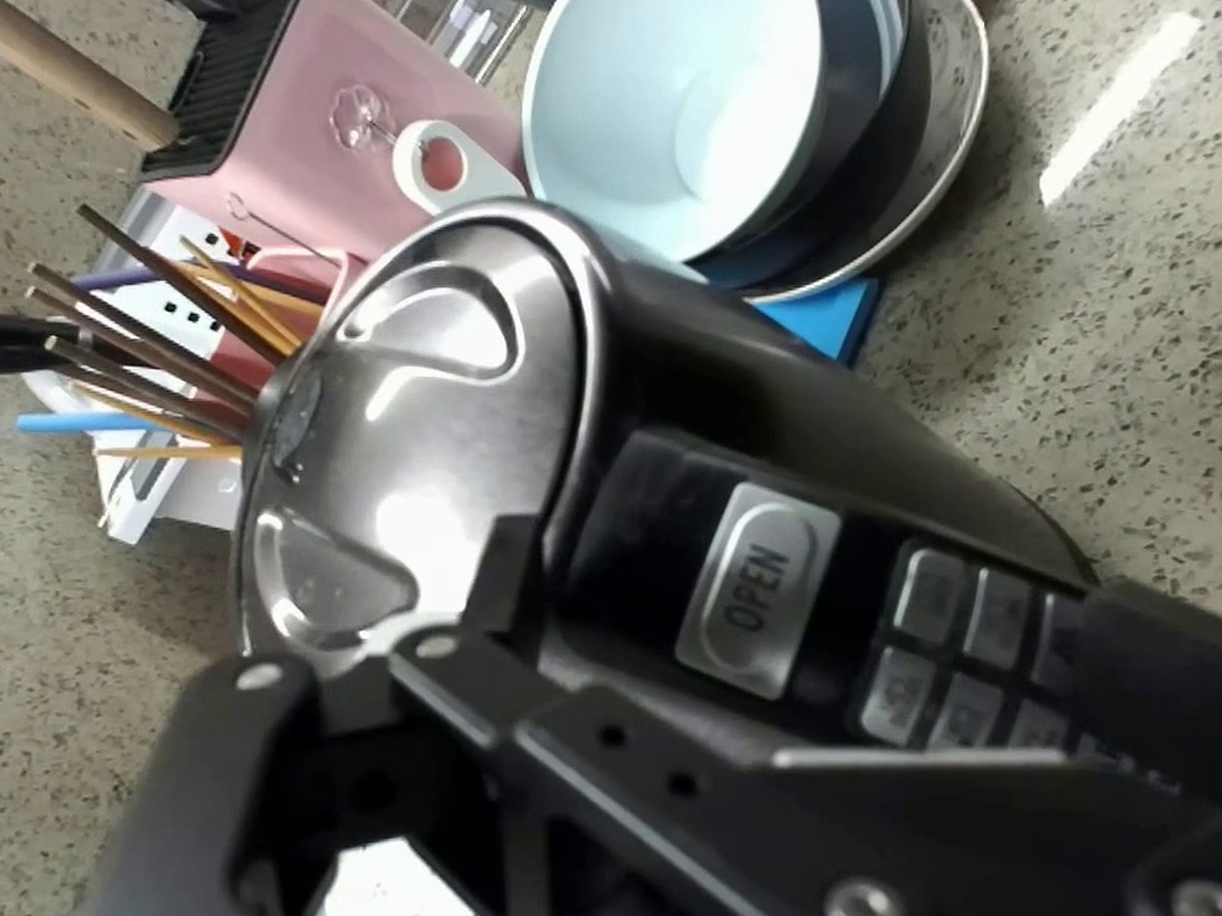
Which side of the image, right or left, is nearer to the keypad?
Right
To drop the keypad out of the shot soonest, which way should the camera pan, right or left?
Left
